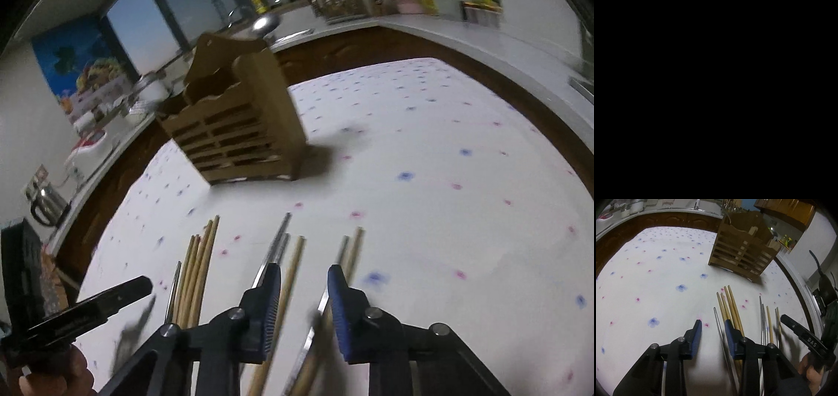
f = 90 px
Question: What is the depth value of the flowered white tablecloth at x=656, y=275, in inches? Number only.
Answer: 6.5

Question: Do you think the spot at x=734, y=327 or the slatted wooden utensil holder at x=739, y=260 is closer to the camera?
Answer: spot at x=734, y=327

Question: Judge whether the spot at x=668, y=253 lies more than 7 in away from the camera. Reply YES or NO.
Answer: YES

